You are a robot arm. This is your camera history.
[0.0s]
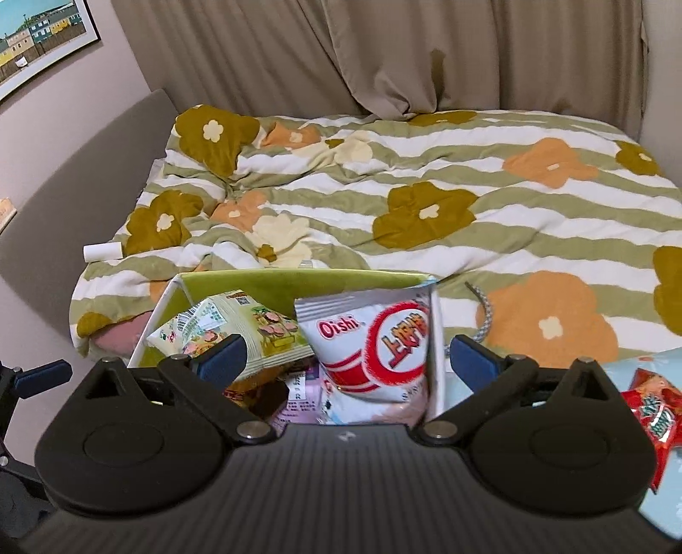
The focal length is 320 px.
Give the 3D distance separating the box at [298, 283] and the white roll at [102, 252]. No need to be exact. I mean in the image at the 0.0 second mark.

Close to 834 millimeters.

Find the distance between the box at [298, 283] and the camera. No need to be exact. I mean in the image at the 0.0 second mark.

Close to 274 millimeters.

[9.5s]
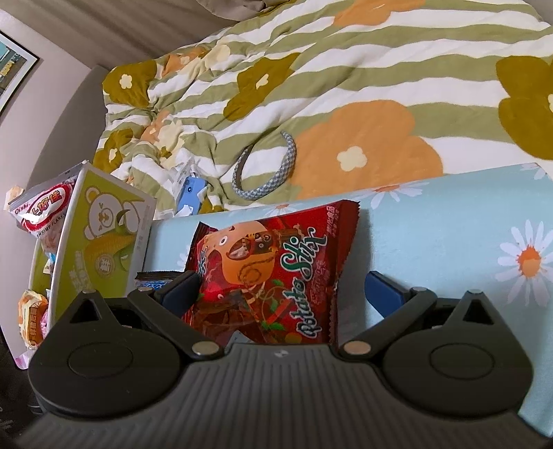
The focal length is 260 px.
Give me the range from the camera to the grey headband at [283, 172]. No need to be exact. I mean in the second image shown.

The grey headband at [283, 172] sits about 464 millimeters away.

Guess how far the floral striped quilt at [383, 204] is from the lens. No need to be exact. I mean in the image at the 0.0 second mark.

Roughly 786 millimeters from the viewpoint.

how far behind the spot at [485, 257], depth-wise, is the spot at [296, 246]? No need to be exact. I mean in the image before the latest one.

It's 151 millimeters deeper.

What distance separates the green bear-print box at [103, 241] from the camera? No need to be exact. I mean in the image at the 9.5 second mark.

Approximately 246 millimeters.

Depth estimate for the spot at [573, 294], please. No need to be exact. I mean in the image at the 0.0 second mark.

The camera is 489 millimeters from the spot at [573, 294].

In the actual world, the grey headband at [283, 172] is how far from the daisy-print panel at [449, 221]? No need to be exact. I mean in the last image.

That's roughly 349 millimeters.

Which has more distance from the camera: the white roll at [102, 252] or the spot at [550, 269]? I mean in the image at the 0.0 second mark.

The white roll at [102, 252].

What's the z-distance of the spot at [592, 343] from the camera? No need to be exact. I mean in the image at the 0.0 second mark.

Maybe 418 millimeters.

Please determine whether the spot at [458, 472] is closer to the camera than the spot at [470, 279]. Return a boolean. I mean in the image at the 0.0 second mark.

True

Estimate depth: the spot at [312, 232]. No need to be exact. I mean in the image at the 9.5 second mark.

Maybe 131 millimeters.

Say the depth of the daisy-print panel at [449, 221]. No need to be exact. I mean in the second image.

Depth: 139 millimeters.

